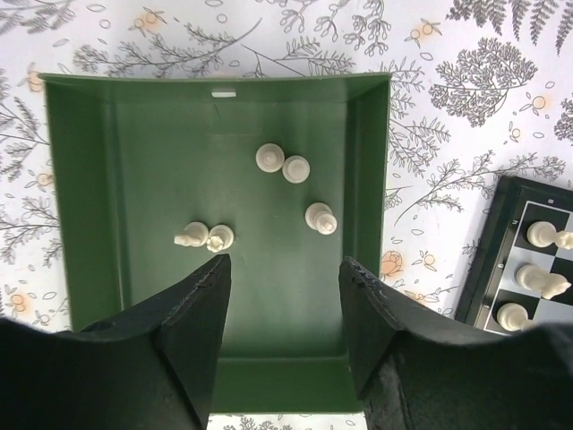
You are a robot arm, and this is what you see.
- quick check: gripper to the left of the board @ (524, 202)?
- yep
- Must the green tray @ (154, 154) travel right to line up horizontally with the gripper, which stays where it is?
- yep
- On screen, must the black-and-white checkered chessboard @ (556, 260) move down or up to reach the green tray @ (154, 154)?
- up
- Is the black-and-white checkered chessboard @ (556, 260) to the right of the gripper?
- yep
